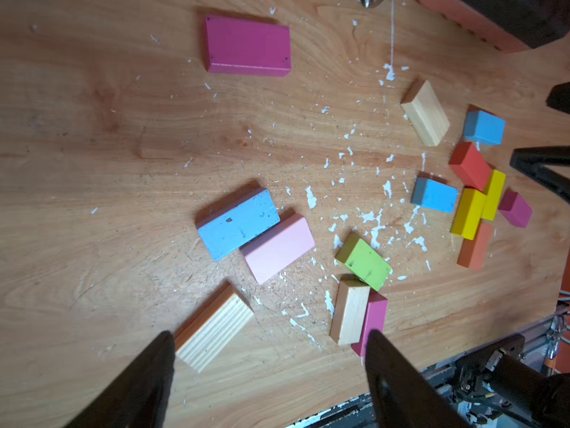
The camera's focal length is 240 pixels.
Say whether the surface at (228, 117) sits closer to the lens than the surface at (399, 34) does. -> Yes.
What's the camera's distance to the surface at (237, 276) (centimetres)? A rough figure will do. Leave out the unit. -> 20
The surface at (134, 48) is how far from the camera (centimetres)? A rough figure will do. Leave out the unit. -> 14
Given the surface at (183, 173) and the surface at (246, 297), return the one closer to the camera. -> surface at (183, 173)
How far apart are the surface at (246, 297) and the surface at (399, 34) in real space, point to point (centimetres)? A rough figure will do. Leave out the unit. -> 27
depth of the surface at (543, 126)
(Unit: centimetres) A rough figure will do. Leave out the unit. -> 39
